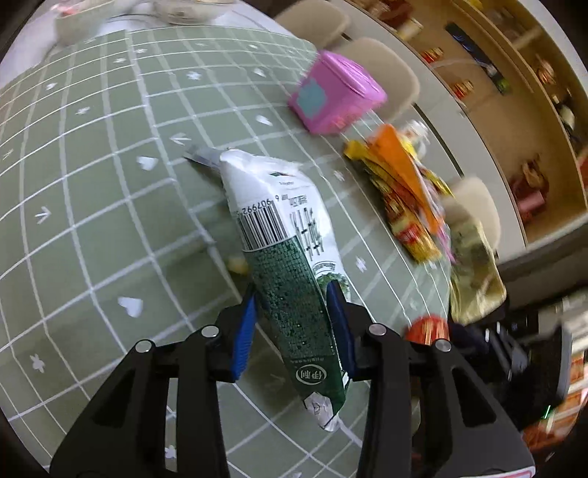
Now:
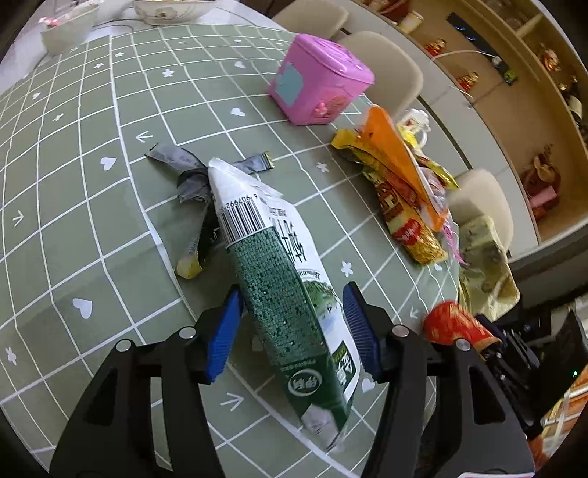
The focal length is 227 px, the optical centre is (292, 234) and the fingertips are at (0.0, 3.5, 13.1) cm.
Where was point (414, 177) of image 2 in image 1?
[417, 187]
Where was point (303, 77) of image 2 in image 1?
[326, 94]
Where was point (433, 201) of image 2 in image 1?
[433, 208]
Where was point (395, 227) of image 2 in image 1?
[398, 228]
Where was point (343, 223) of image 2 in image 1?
[356, 224]
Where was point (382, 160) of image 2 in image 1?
[389, 171]
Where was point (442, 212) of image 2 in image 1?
[439, 218]
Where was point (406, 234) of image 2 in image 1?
[407, 235]
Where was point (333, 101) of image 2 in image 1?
[350, 117]
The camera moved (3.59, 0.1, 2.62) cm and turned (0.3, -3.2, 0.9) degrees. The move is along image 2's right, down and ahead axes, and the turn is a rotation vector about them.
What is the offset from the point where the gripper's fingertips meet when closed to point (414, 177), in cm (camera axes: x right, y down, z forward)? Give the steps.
In image 1: (417, 187)
Lens distortion: too large to triangulate
Estimated depth ≈ 19.0 cm
Right of the camera ≈ 11.8 cm
Down from the camera ≈ -5.5 cm
From the fingertips = (right, down, depth) - fingertips = (11.8, -5.5, 19.0) - (0.0, 3.5, 13.1) = (11.8, -9.0, 5.9) cm
Between the fingers? no
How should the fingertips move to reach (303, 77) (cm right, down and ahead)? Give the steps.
In image 1: (326, 94)
Lens distortion: too large to triangulate
Estimated depth ≈ 18.4 cm
Right of the camera ≈ 1.1 cm
Down from the camera ≈ -15.5 cm
From the fingertips = (right, down, depth) - fingertips = (1.1, -15.5, 18.4) - (0.0, 3.5, 13.1) = (1.1, -19.0, 5.3) cm
Between the fingers? no
